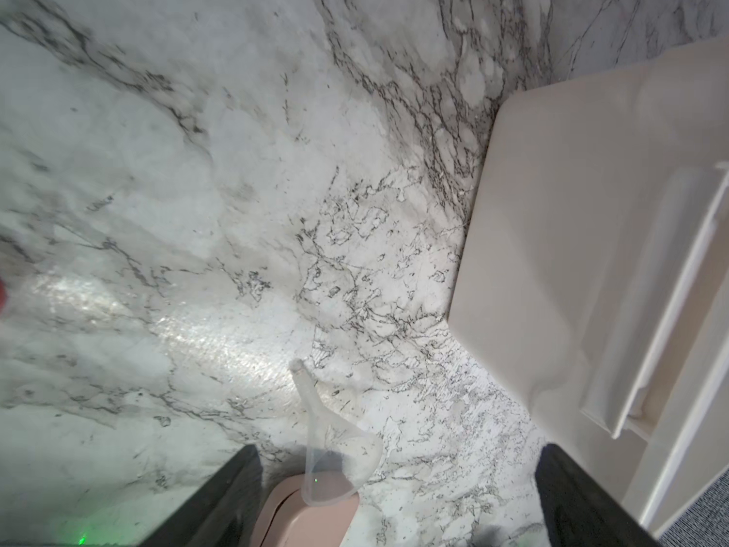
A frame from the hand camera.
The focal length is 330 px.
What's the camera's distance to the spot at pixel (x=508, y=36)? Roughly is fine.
I'd estimate 22 cm.
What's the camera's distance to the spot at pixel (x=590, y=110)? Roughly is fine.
I'd estimate 16 cm.
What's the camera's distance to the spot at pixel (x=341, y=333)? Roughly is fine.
I'd estimate 24 cm.
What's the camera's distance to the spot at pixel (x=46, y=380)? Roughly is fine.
I'd estimate 18 cm.
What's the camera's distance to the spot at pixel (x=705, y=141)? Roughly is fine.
I'd estimate 11 cm.
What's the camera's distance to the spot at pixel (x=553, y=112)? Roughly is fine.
I'd estimate 18 cm.
